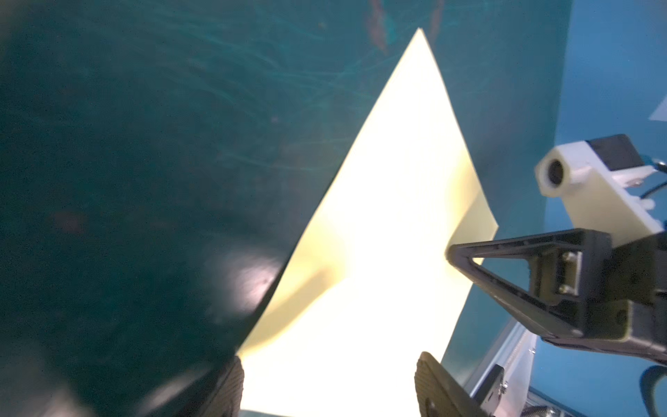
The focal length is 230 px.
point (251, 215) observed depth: 9.0 cm
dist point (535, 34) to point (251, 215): 29.7 cm
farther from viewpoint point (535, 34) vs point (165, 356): point (535, 34)
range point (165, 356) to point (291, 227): 6.1 cm
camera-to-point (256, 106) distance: 8.3 cm
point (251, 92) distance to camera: 8.1 cm
